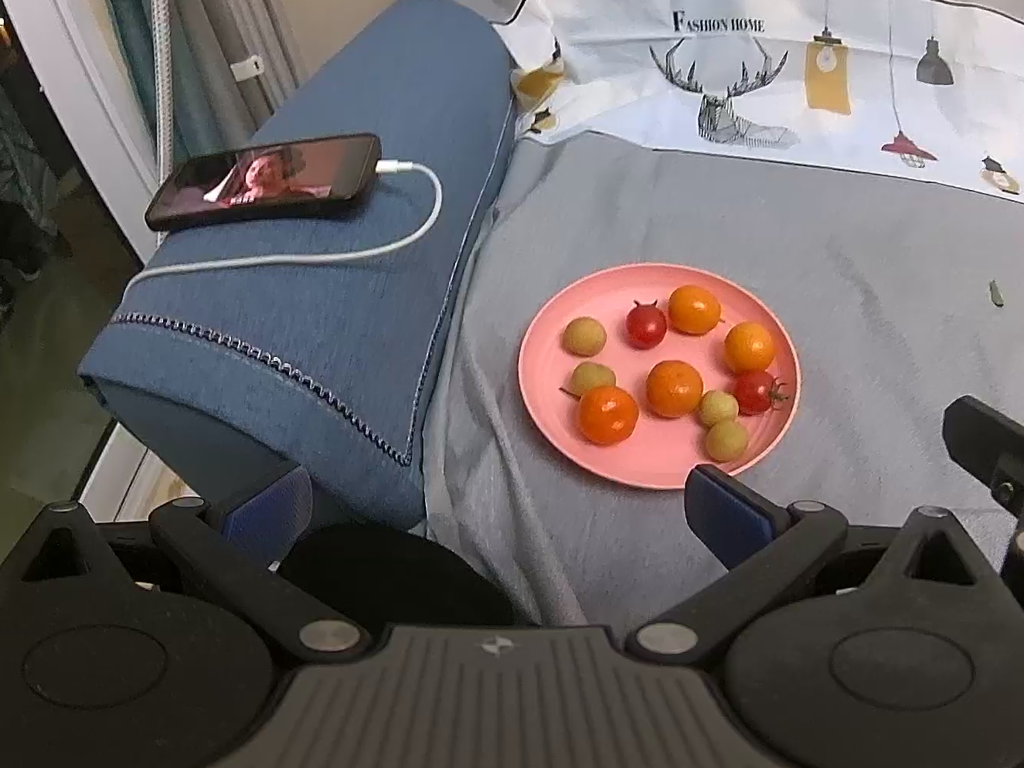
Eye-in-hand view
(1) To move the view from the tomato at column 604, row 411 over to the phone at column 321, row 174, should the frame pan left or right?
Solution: left
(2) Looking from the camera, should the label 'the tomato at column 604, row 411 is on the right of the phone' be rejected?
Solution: no
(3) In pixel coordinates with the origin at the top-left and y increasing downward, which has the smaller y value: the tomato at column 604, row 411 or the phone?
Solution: the phone
